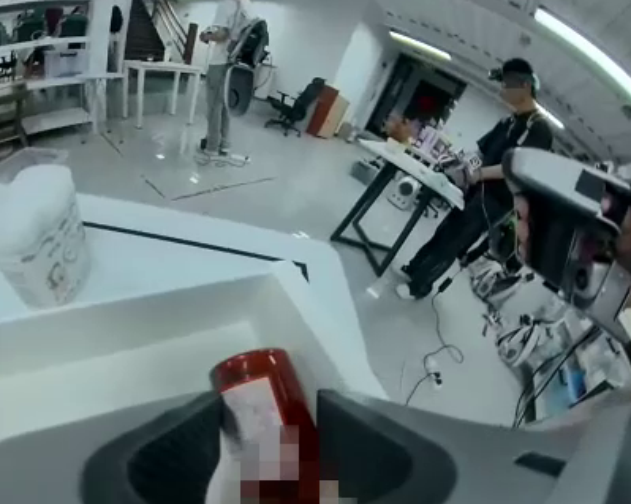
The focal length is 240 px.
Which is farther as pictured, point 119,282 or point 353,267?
point 353,267

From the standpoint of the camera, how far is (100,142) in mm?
1632

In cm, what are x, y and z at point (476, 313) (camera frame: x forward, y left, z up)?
(223.7, -166.6, -58.4)

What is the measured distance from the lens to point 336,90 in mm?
4050

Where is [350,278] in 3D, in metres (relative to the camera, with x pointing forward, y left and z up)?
(1.685, -0.247, -0.186)

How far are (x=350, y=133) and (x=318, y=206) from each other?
4018 mm

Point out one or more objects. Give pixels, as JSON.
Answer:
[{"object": "open white box", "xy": [124, 349]}, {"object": "white jar", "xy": [41, 242]}, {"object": "small bottle", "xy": [269, 421]}]

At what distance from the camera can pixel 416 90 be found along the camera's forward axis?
5.907m

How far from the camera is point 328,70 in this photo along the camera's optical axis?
3950 mm

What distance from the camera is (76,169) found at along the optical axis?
126.1 centimetres

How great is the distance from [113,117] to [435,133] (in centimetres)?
403.8

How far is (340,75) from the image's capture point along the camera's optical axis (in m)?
4.070

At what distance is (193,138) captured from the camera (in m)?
2.358

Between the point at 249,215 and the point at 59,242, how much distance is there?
5.421ft

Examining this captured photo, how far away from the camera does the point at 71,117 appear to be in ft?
5.038

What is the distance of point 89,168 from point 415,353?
2758mm

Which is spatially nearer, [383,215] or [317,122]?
[383,215]

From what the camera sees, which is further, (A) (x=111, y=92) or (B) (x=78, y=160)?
(A) (x=111, y=92)
